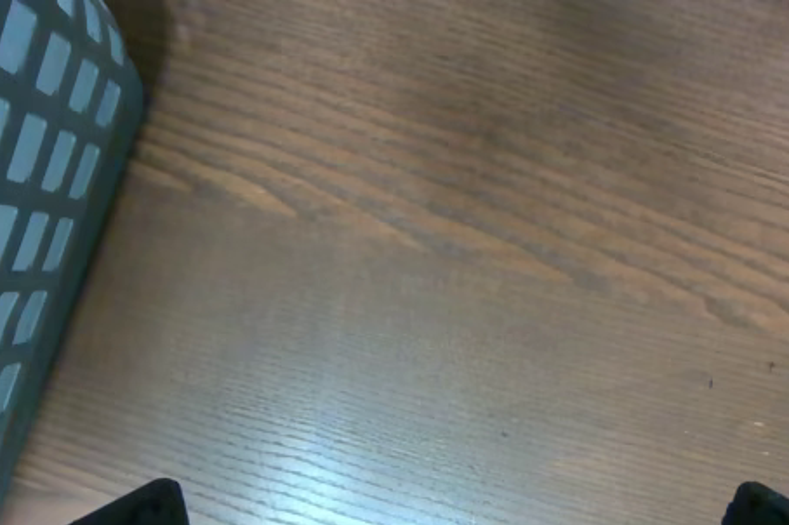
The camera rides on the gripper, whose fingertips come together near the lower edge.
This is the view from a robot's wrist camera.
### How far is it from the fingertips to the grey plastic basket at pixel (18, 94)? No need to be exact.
22 cm in a straight line.

